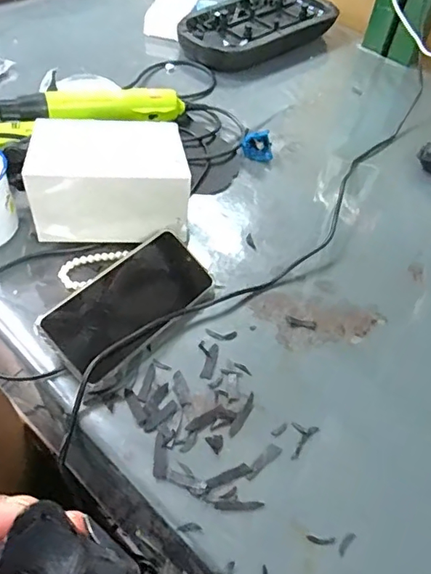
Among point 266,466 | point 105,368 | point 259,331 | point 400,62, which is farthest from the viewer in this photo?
point 400,62

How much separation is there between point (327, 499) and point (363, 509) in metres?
0.028

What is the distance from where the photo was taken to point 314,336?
49.2 cm

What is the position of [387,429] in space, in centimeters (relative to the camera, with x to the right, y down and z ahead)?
(15.0, 12.5, 43.9)

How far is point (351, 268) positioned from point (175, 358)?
0.224 metres

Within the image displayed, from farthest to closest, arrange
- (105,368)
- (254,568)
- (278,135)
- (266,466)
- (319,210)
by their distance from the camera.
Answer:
(278,135) > (319,210) > (105,368) > (266,466) > (254,568)

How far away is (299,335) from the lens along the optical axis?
1.615ft

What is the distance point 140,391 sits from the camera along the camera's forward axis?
0.436 meters

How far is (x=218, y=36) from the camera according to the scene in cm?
82.7

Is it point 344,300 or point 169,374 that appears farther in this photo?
point 344,300

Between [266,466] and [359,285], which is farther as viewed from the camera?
[359,285]

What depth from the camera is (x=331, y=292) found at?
0.527 meters

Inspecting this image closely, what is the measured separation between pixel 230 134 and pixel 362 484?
0.475m

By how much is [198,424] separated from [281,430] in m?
0.070

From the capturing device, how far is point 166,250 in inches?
19.75

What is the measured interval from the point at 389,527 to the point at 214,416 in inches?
6.25

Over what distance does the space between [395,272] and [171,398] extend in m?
0.292

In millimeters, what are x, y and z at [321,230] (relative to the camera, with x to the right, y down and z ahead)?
(122, -65, 585)

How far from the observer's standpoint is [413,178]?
2.184ft

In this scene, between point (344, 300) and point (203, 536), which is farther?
point (344, 300)

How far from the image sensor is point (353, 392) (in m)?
0.460

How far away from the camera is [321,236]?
0.580m

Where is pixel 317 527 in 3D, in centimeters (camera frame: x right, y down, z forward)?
(7.7, 18.2, 37.9)
